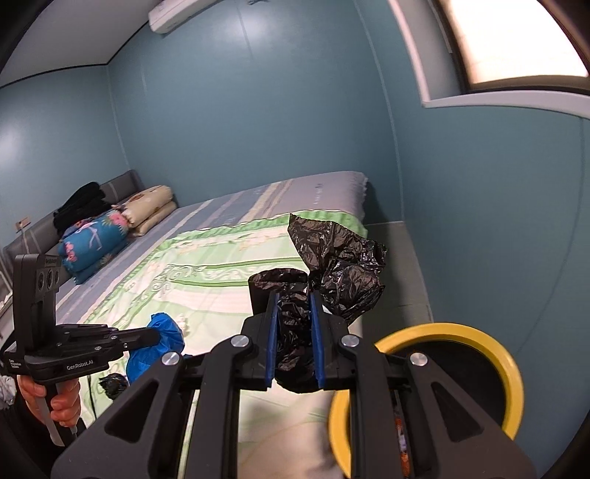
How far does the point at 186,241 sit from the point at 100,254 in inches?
36.64

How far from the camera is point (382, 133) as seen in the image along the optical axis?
4.437ft

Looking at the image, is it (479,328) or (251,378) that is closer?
(251,378)

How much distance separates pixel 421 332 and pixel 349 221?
1.930 feet

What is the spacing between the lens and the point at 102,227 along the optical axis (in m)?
1.21

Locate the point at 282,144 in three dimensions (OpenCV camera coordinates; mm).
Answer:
(-92, -703, 1588)

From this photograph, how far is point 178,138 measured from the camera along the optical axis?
5.721 ft

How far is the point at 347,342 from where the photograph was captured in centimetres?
7.5

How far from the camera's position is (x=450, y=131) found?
1.478 ft

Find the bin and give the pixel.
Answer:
[512,371]

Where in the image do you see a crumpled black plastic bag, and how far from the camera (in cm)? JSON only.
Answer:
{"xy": [339, 264], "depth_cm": 14.7}

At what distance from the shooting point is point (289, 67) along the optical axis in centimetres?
126.3

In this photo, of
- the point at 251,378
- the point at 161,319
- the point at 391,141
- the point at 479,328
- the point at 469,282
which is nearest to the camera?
the point at 251,378

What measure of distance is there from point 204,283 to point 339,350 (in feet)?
2.12

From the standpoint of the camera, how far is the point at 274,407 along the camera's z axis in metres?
0.26

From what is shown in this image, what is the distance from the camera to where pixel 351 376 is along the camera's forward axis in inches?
2.45

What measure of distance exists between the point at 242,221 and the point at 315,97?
995mm

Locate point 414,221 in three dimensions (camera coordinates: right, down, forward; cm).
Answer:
(69.7, -10.3, 119.1)

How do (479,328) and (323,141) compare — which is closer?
(479,328)
